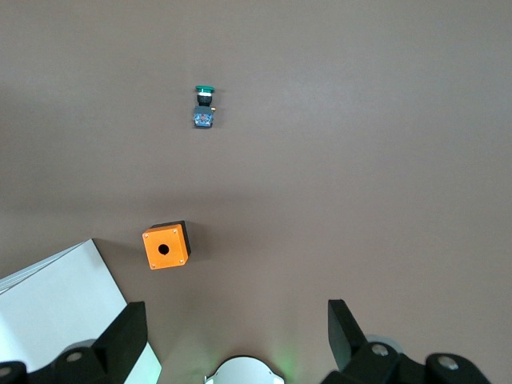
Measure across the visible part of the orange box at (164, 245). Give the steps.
True span: about 8.5 cm
Edge pixels: (145, 249), (188, 241)
Apparent span = sqrt((188 - 145)^2 + (249 - 241)^2) = 44 px
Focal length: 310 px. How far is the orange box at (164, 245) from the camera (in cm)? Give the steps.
Distance = focal length * true span / apparent span = 310 * 8.5 / 44 = 59.9 cm
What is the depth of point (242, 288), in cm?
69.9
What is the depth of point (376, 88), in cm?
61.8
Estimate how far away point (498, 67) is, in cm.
60.8
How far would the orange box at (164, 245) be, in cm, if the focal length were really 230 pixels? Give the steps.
Distance = focal length * true span / apparent span = 230 * 8.5 / 44 = 44.4 cm
